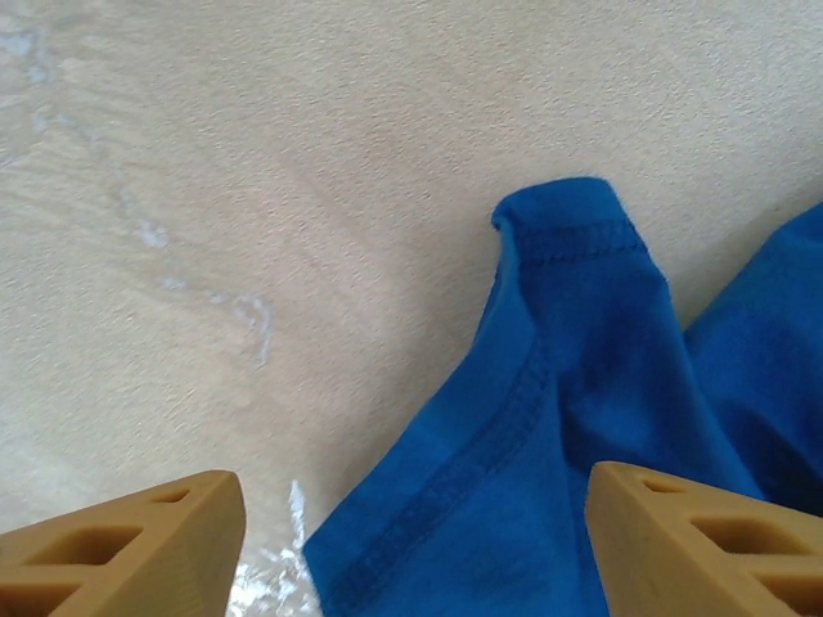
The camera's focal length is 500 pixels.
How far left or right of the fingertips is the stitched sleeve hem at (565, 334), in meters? About 0.035 m to the right, I think.
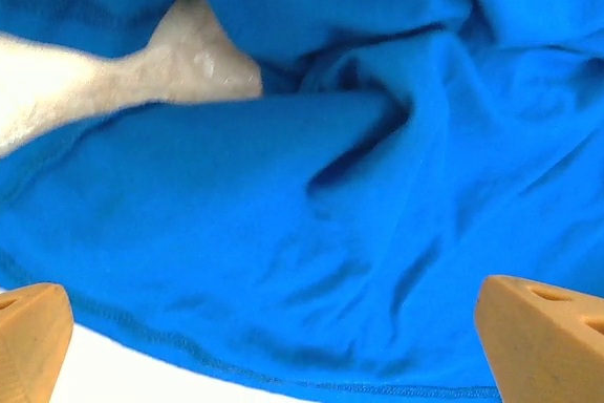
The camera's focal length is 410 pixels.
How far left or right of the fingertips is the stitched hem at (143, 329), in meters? About 0.055 m to the left, I think.
